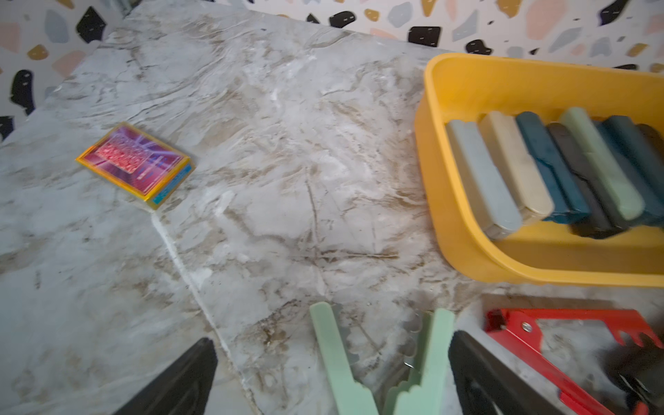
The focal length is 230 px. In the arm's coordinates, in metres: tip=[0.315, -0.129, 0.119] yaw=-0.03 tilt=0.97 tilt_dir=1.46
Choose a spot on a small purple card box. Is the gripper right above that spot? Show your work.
Small purple card box: at (134, 163)
Where the gripper would land: (313, 348)
Error right in the picture ≈ -0.184 m
Error up in the picture ≈ 0.154 m
Picture right, in the arm's axes = (cos(yaw), sin(yaw)) = (cos(-0.03), sin(-0.03)) = (1.000, -0.030)
Picture up, in the arm's axes = (-sin(yaw), cos(yaw)) = (0.030, 1.000)
Move = error right × picture right + error up × picture up = -0.184 × (1.000, -0.030) + 0.154 × (0.030, 1.000) = (-0.179, 0.160) m
New position = tip + move = (0.315, -0.129) + (-0.179, 0.160) = (0.136, 0.031) m
Length of the move = √((-0.179)² + 0.160²) = 0.240 m
Lined up (within 0.02 m)? 0.240 ≥ 0.02, so no
